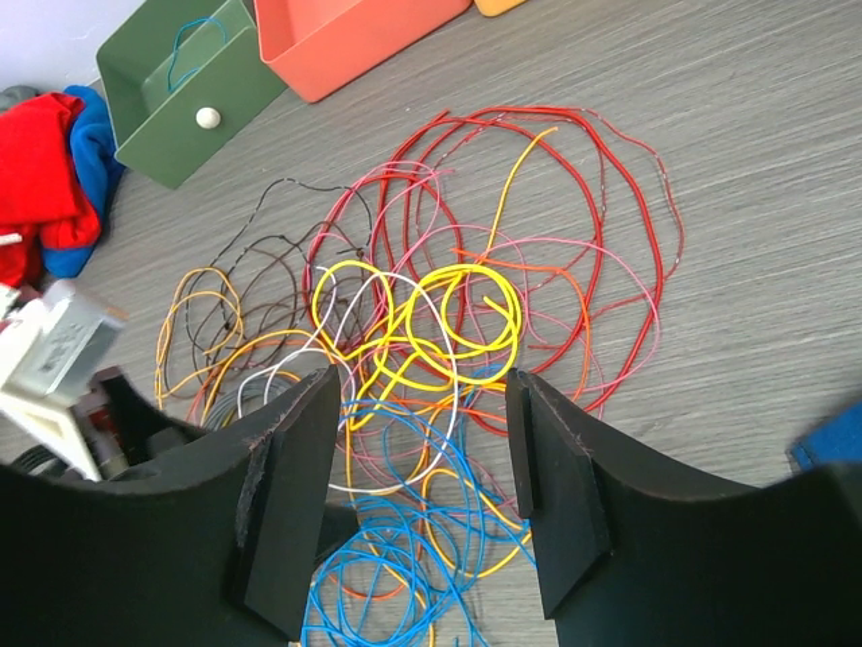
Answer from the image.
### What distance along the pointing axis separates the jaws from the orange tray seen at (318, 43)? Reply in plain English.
The axial distance from the jaws to the orange tray seen at (318, 43) is 37.4 centimetres.

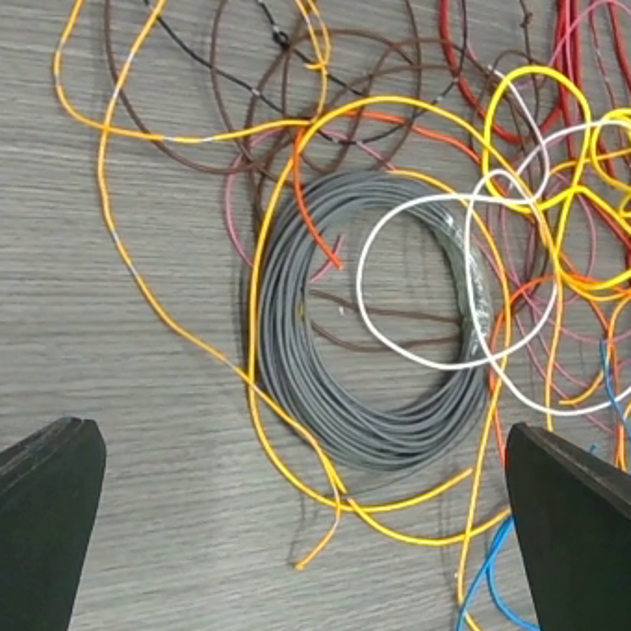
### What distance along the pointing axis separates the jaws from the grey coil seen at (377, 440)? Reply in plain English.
The axial distance from the jaws to the grey coil seen at (377, 440) is 7.7 centimetres.

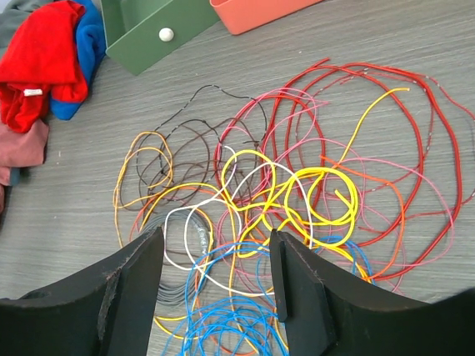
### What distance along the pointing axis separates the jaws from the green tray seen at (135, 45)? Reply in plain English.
The axial distance from the jaws to the green tray seen at (135, 45) is 41.0 centimetres.

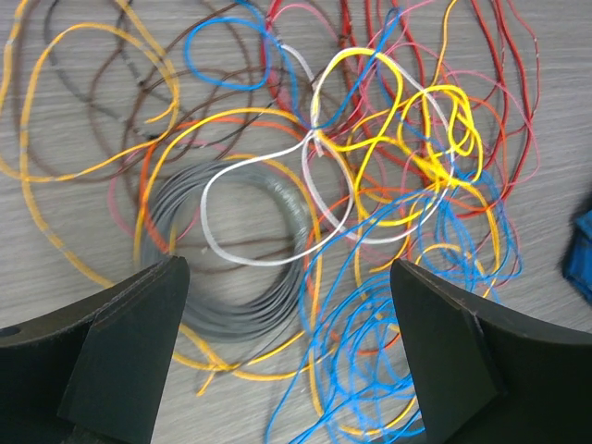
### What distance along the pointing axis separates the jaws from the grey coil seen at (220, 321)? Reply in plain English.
The axial distance from the jaws to the grey coil seen at (220, 321) is 2.1 centimetres.

